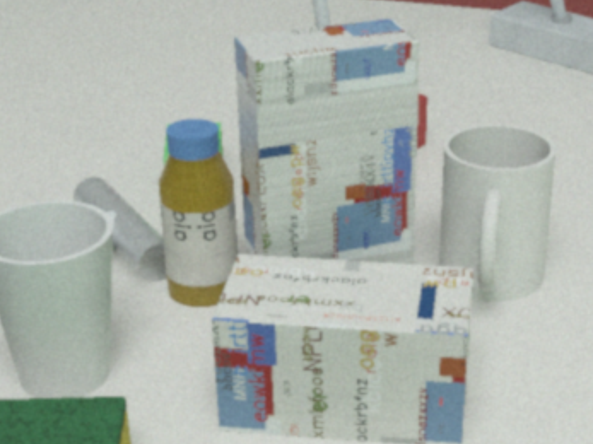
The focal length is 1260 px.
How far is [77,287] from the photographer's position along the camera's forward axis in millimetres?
652

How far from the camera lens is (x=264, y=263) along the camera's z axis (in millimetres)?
673

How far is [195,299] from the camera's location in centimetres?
76.7

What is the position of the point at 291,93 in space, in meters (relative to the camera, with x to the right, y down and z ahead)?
(-0.002, -0.066, 0.654)

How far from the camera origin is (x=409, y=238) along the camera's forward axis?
71.7 cm

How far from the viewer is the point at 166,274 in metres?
0.777

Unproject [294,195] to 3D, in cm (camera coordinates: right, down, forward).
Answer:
(-0.1, -1.4, 68.1)

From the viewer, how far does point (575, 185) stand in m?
0.906

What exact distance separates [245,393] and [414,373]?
0.290 ft

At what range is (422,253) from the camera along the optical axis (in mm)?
822

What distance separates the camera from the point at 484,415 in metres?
0.664

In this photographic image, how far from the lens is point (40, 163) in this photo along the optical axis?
3.135 feet

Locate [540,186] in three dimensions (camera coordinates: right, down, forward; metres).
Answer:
(0.144, -0.021, 0.739)
